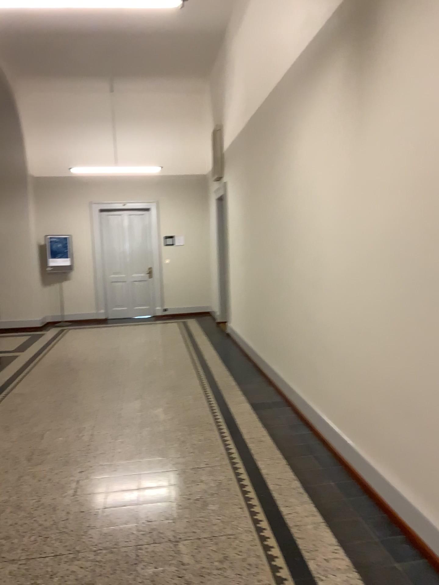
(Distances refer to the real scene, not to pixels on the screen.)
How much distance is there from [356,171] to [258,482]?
6.63 feet

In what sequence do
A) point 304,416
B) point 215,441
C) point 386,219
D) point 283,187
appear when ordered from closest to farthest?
point 386,219 < point 215,441 < point 304,416 < point 283,187

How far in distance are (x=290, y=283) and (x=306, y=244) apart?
0.60 m

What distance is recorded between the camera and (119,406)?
4.55 meters

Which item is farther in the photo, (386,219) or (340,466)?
(340,466)

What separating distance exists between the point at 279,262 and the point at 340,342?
171cm

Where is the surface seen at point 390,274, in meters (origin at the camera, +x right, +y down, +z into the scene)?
(0.92, -0.06, 2.59)

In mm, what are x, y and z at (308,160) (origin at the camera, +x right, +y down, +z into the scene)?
(713, -998, 3854)

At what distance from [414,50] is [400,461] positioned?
2.05 metres

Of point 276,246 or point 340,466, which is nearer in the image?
point 340,466

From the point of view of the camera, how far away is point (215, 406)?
14.7 ft

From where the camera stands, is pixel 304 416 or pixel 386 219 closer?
pixel 386 219

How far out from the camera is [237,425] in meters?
4.02

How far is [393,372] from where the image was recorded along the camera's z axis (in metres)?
2.61

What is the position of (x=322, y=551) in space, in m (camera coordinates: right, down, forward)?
(0.50, 1.28, 2.36)

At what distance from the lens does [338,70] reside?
3168 millimetres

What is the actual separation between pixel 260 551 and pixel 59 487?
141cm

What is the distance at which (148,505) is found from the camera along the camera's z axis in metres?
2.84

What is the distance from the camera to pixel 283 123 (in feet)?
14.9

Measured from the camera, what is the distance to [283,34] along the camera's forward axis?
4.25 m

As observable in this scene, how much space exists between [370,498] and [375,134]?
2049mm

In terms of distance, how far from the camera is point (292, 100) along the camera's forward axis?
13.8 feet

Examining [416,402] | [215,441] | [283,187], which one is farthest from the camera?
[283,187]
